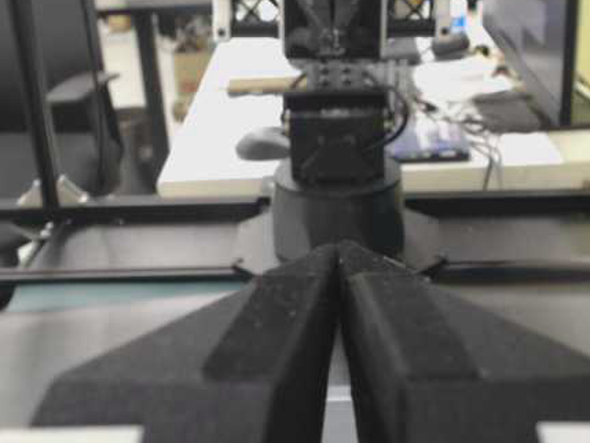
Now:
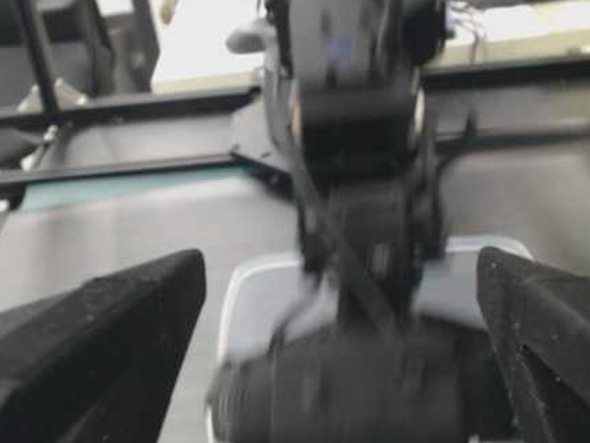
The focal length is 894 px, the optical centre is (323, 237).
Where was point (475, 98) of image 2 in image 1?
[488, 227]
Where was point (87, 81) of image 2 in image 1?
[91, 178]
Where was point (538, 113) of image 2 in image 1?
[555, 247]
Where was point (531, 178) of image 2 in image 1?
[548, 317]
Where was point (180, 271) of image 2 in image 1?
on the gripper
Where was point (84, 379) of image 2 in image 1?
on the gripper
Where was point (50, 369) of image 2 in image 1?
on the gripper
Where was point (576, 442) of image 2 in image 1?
on the gripper
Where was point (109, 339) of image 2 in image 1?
on the gripper
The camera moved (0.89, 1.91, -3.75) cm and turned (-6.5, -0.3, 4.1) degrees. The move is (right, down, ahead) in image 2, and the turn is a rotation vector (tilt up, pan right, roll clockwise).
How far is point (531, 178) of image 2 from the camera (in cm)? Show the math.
Same point in image 1: (548, 317)
Lens distortion: small
Corrected for the turn = (548, 317) rotated by (6.5, 0.3, -4.1) degrees = (554, 199)
Parallax in x = 554 - 531 = 23 px
Pixels from centre = 554 - 323 = 231 px
Depth = (focal length · move right - pixels from centre · move ahead) / parallax = (894 · 0.89 - 231 · (-3.75)) / 23 = (795.66 - (-866.25)) / 23 = 1661.91 / 23 = 72.3 cm
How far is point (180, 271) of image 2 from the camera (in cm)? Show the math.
Same point in image 1: it moves with the camera, so can't triangulate
Estimated depth ≈ 14.0 cm
